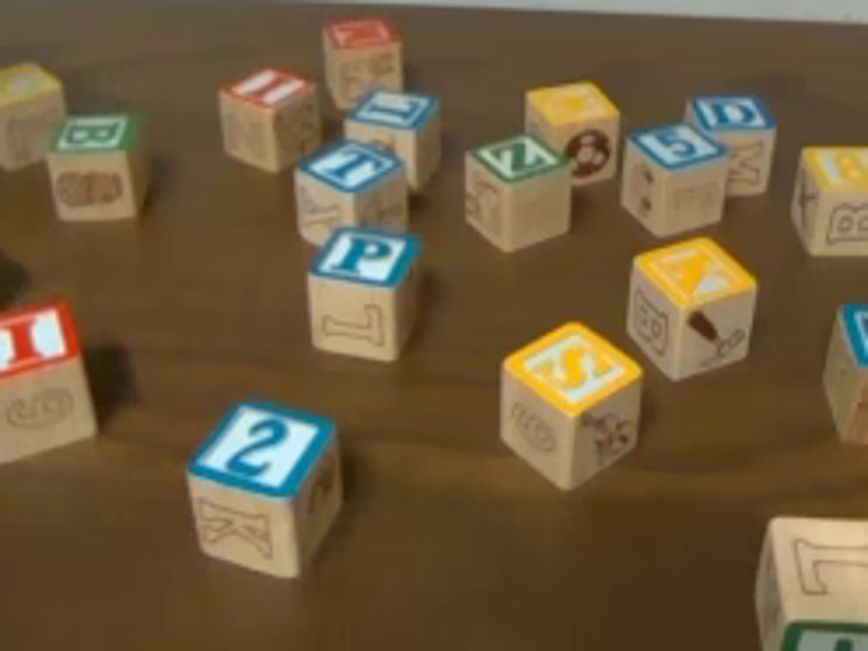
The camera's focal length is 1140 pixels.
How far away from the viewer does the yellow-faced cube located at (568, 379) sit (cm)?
About 31.2cm.
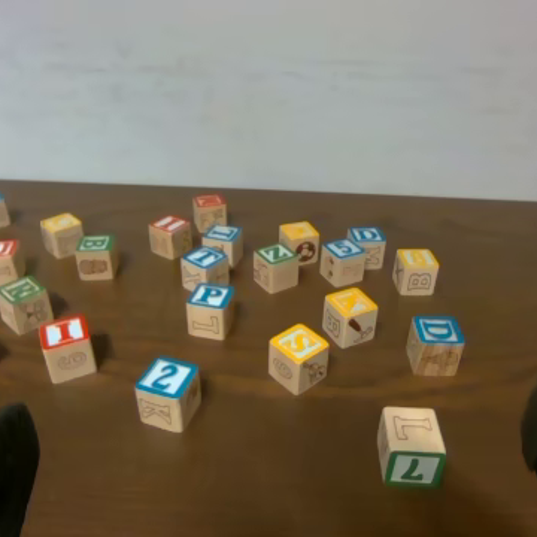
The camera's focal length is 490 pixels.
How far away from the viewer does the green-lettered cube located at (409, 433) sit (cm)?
About 25.5cm.
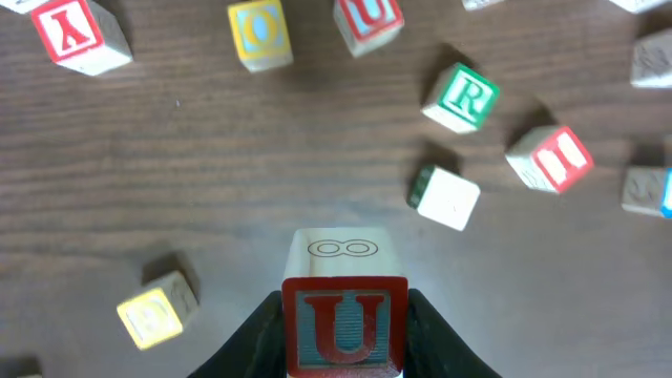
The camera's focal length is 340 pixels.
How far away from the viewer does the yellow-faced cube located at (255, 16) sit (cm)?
About 18.4cm.
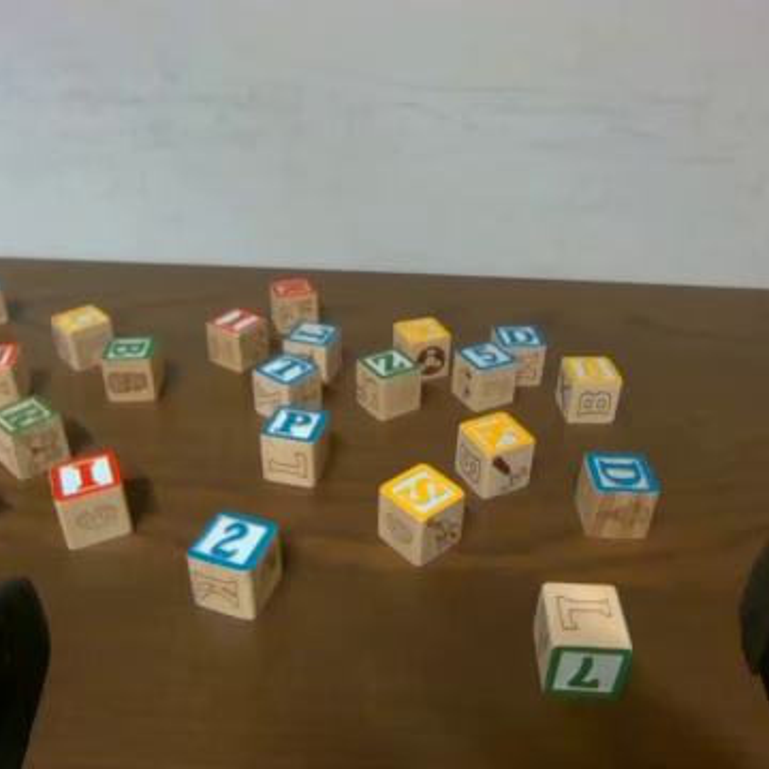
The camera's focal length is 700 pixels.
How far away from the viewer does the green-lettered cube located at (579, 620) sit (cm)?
About 25.5cm.
